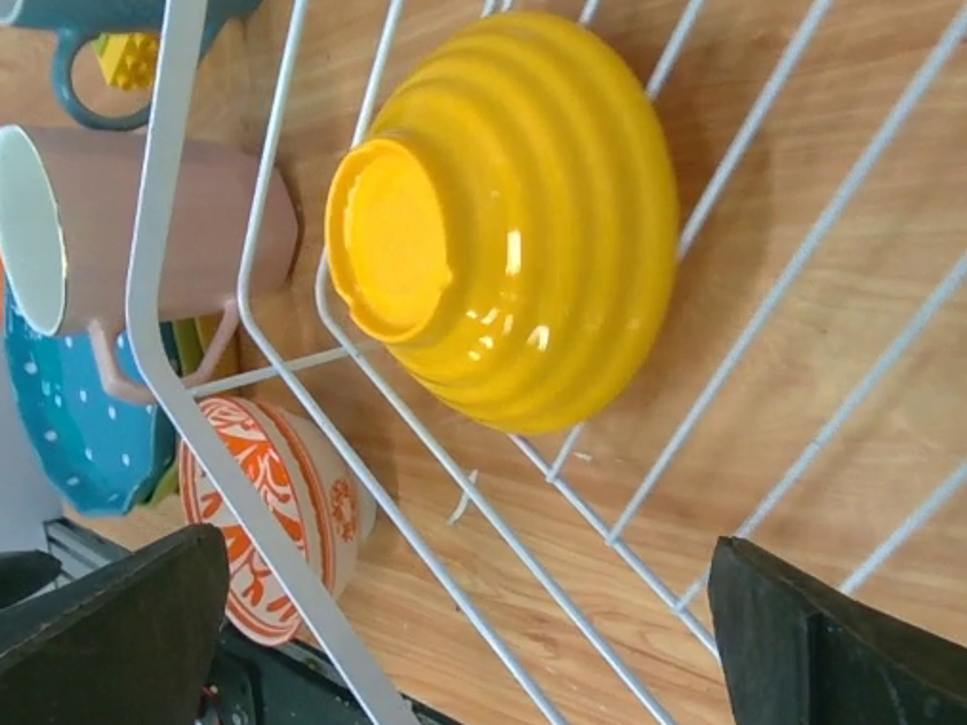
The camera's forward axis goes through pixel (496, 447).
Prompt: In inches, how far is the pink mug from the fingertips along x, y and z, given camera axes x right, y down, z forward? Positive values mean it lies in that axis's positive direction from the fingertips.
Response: (-6.2, -4.8, 6.1)

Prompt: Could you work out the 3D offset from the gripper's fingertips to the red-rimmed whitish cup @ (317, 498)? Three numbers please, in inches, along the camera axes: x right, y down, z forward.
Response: (-2.6, 0.1, 7.3)

